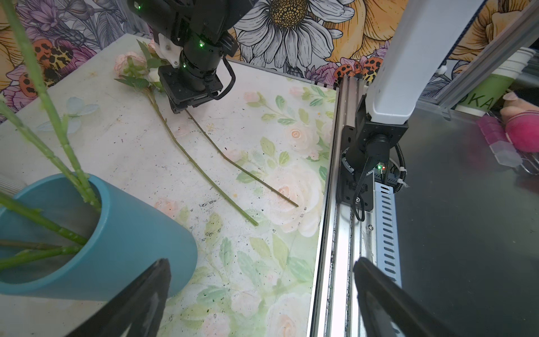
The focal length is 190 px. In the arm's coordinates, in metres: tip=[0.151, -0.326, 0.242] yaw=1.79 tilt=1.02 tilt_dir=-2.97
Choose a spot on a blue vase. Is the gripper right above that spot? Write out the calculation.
Blue vase: pixel (131, 233)
Going straight down, the gripper lands at: (251, 281)
Gap right in the picture ≈ -0.098 m
Gap up in the picture ≈ 0.027 m
Picture right, in the arm's axes = (cos(yaw), sin(yaw)) = (cos(1.79), sin(1.79)) = (-0.217, 0.976)
Picture up, in the arm's axes = (-sin(yaw), cos(yaw)) = (-0.976, -0.217)
Move = gap right × picture right + gap up × picture up = -0.098 × (-0.217, 0.976) + 0.027 × (-0.976, -0.217) = (-0.005, -0.102) m
Goal = tip + move = (0.151, -0.326) + (-0.005, -0.102) = (0.146, -0.428) m
Length of the move = √((-0.005)² + (-0.102)²) = 0.102 m
Lined up (within 0.02 m)? 0.102 ≥ 0.02, so no
